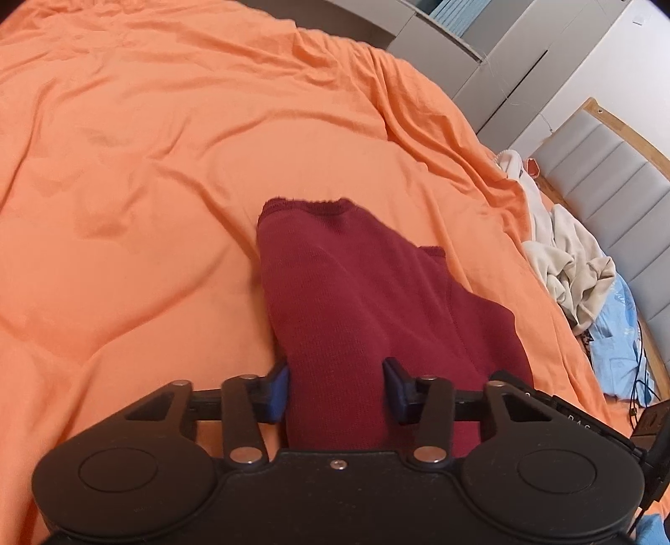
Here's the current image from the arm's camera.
> Locate the orange bed cover and estimate the distance from the camera (mm).
(x=147, y=168), 221 millimetres
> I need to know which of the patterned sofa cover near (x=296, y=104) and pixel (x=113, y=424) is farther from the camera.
Patterned sofa cover not found.
